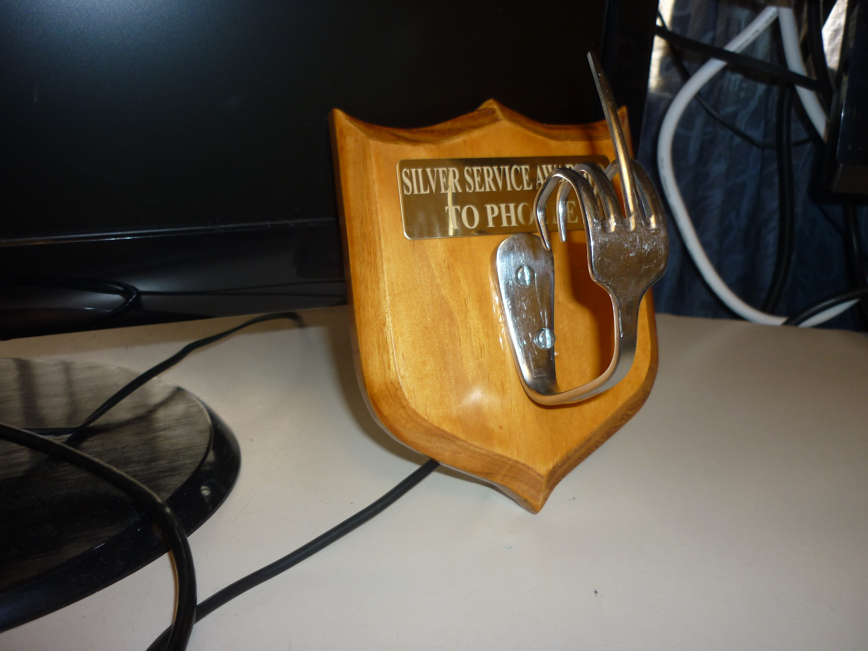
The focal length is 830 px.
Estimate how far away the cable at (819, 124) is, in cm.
44.3
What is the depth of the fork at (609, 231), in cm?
25.3
